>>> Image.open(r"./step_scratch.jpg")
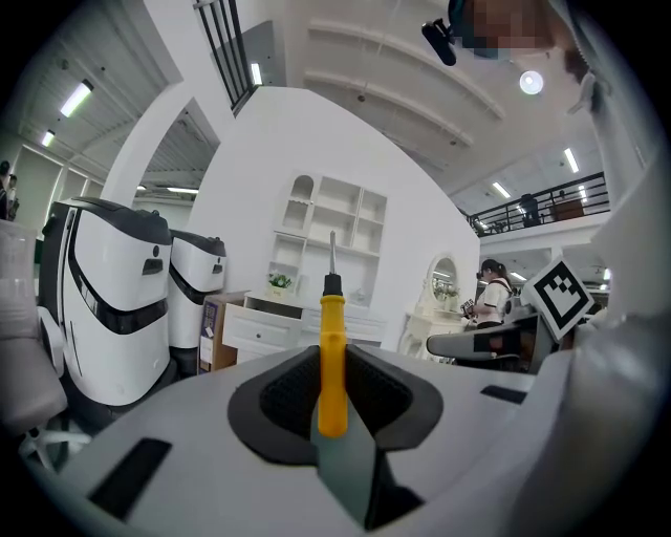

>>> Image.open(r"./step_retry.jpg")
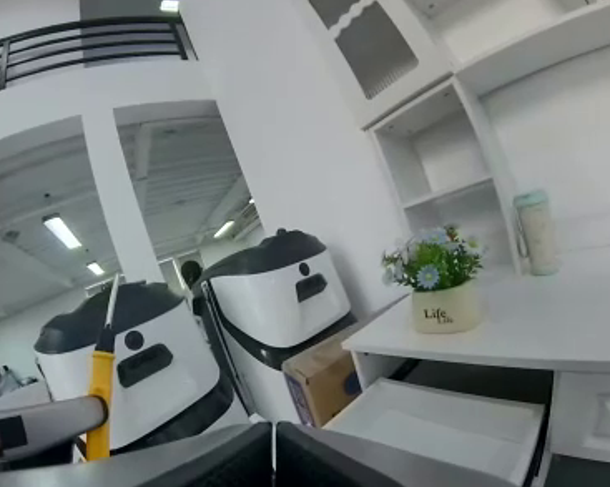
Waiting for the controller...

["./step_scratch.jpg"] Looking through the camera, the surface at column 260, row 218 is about 1.53 m away.
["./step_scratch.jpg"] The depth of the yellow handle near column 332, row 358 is 0.10 m.
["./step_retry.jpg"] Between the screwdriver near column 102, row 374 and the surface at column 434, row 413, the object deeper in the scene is the surface at column 434, row 413.
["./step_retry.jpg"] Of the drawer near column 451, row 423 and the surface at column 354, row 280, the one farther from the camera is the surface at column 354, row 280.
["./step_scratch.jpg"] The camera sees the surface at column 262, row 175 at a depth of 1.55 m.
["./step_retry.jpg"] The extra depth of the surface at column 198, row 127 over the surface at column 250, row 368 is 1.73 m.
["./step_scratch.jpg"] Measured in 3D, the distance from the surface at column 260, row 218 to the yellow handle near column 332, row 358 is 1.72 m.
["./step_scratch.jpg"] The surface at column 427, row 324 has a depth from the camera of 1.50 m.
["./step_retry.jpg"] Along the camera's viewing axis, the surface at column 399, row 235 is 1.01 m out.
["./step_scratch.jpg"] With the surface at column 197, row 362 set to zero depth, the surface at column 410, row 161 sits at 1.11 m.
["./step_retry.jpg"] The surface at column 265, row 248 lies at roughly 0.96 m from the camera.
